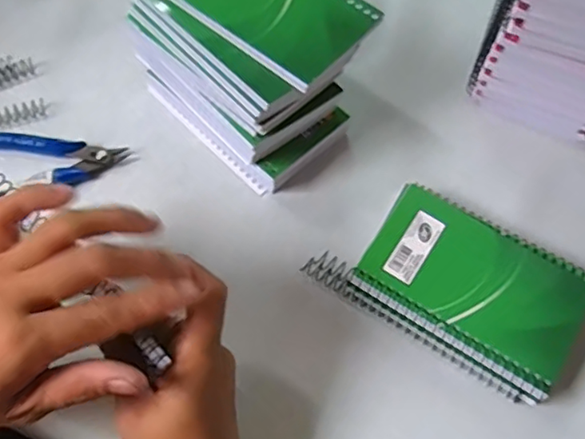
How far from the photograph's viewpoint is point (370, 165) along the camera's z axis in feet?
1.41

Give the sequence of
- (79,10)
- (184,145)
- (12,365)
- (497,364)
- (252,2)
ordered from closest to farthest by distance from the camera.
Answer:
(12,365)
(497,364)
(252,2)
(184,145)
(79,10)

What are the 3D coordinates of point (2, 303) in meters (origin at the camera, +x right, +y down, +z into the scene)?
(-0.124, 0.036, 0.241)

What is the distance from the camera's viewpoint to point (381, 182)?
1.382 feet

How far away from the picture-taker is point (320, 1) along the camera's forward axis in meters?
0.39

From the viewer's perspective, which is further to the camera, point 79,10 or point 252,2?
point 79,10

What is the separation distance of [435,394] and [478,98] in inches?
9.33

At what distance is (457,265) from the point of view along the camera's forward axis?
37.1 centimetres

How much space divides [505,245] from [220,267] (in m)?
0.18

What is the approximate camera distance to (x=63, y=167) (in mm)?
397

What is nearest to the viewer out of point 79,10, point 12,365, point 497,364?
point 12,365

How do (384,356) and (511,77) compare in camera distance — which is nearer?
(384,356)

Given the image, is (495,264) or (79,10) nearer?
(495,264)

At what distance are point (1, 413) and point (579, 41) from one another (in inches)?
15.68

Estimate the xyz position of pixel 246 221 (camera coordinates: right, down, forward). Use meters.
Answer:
(-0.032, 0.001, 0.399)

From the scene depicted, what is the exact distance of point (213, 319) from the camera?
11.02 inches

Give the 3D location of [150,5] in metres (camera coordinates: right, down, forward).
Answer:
(-0.093, -0.139, 0.382)

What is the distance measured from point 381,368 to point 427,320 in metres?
0.04

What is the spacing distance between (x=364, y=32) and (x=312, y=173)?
100mm

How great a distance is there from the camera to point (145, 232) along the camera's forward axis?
27.5 cm

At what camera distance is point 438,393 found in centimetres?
35.0

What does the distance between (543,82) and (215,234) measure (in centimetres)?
25.4

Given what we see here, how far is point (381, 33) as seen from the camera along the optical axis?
498 millimetres
